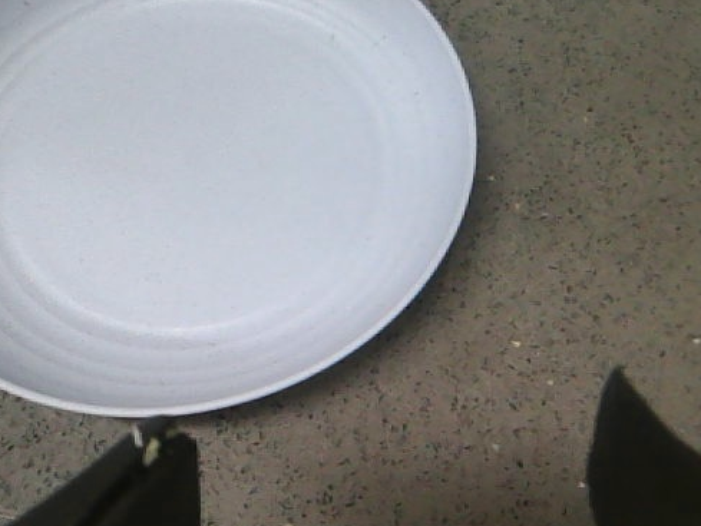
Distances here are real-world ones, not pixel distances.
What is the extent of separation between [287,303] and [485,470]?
0.094 metres

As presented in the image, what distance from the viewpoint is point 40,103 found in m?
0.313

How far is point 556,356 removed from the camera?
261 millimetres

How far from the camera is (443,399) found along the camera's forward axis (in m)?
0.255

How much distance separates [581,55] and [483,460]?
0.633ft

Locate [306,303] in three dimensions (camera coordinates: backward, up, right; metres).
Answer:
(-0.268, -0.015, -0.017)

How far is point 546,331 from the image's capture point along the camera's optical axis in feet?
0.871

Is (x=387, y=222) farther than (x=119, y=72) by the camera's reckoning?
No

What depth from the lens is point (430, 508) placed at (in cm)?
23.8

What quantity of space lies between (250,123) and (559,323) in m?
0.155

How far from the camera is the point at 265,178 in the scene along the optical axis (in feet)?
0.973

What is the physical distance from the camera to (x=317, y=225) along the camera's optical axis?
285 mm

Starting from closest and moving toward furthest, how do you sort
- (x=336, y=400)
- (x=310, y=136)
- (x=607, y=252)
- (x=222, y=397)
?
(x=222, y=397)
(x=336, y=400)
(x=607, y=252)
(x=310, y=136)

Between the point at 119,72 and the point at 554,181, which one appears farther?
the point at 119,72

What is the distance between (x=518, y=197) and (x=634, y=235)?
4.9 cm

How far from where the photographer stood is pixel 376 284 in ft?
0.862

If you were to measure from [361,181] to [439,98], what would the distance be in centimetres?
4.7

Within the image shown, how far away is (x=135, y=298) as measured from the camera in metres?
0.273

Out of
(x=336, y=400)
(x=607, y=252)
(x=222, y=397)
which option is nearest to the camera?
(x=222, y=397)

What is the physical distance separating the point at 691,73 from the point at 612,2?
0.173ft

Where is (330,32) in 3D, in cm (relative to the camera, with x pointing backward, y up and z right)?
(-32.1, 10.4, -0.9)

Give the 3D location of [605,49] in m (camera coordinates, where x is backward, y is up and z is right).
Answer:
(-0.326, 0.099, 0.119)

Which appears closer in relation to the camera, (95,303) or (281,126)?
(95,303)
